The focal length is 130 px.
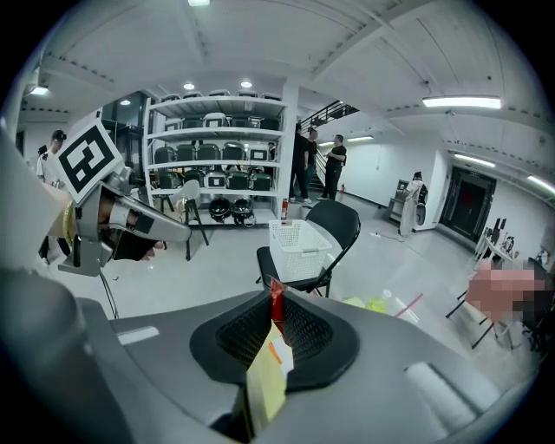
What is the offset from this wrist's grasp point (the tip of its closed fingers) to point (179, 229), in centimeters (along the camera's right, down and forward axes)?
(-12.1, -4.9, 4.2)

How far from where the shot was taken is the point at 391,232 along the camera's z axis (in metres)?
2.431

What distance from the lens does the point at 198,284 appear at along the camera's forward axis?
1.001m

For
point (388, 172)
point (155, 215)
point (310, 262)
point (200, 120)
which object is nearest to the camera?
point (155, 215)

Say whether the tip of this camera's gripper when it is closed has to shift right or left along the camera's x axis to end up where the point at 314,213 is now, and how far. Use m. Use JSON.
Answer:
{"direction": "right", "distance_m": 0.258}

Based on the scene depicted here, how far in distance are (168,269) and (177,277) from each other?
17.7cm

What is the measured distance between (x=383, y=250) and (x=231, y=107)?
3.147 meters

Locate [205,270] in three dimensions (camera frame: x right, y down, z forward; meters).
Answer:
(-0.712, 0.443, 1.165)

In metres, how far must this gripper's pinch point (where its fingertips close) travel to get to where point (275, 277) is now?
0.600

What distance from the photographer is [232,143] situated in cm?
152.8

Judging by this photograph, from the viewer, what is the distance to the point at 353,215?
2.023 feet

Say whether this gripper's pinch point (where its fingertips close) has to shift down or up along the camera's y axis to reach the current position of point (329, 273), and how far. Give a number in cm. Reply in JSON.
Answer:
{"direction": "down", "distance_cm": 18.8}

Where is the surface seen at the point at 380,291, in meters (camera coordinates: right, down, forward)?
(1.020, 0.657, 1.035)

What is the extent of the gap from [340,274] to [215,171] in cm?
206.0

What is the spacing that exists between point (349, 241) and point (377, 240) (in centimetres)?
208.3

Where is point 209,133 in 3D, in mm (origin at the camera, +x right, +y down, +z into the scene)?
(-913, -1239, 1413)

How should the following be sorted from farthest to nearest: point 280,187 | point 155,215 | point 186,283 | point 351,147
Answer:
point 351,147 > point 280,187 > point 186,283 > point 155,215

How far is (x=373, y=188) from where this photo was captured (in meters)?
3.923

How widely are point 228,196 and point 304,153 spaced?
1.720 meters

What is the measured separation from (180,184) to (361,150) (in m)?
5.843

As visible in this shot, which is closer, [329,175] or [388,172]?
[329,175]

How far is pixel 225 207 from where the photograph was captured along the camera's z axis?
1919 mm

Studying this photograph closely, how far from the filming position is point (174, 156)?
1.451 metres

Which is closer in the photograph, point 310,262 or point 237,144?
point 310,262

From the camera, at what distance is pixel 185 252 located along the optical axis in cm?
135.3

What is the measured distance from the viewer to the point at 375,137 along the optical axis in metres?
3.484

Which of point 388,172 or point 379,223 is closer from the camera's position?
point 379,223
